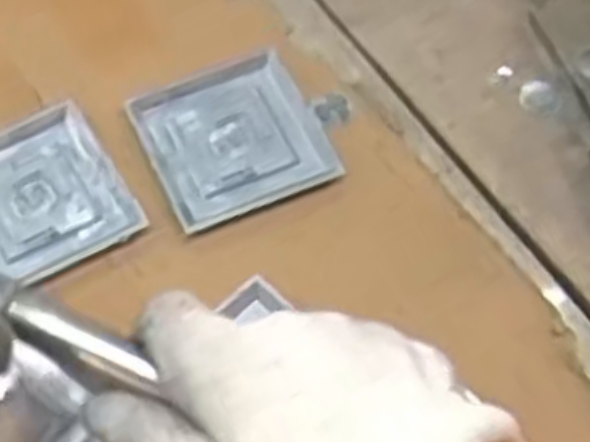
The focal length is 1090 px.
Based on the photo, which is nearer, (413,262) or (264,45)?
(413,262)

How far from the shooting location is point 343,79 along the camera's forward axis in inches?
24.04

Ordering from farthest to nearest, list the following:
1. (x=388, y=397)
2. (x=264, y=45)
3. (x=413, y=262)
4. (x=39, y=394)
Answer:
(x=264, y=45), (x=413, y=262), (x=39, y=394), (x=388, y=397)

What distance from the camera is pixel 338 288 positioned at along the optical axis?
0.55 m

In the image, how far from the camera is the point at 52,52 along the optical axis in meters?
0.61

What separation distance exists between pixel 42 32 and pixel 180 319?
0.975 feet

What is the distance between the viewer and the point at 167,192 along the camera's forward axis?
0.56 metres

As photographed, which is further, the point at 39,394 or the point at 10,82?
the point at 10,82

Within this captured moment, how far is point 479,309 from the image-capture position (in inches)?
21.37

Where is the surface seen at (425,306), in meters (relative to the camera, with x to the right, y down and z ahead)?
(0.064, 0.042, 0.544)

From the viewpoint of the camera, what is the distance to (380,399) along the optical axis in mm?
347

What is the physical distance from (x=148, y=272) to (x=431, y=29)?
0.728 ft

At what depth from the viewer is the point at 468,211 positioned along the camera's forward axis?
570mm

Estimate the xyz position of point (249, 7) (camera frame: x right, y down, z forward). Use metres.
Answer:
(-0.026, -0.123, 0.635)

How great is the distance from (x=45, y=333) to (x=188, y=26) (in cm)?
28.9

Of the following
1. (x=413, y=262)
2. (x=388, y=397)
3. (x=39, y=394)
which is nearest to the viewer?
(x=388, y=397)

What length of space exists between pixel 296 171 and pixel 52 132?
0.432ft

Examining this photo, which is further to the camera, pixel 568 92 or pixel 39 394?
pixel 568 92

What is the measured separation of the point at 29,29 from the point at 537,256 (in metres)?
0.30

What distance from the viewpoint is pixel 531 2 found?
65.2cm

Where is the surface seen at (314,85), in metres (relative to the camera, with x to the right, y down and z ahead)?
(0.010, -0.074, 0.603)

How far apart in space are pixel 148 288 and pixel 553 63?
0.26 meters

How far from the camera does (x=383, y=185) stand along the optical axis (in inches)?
22.55
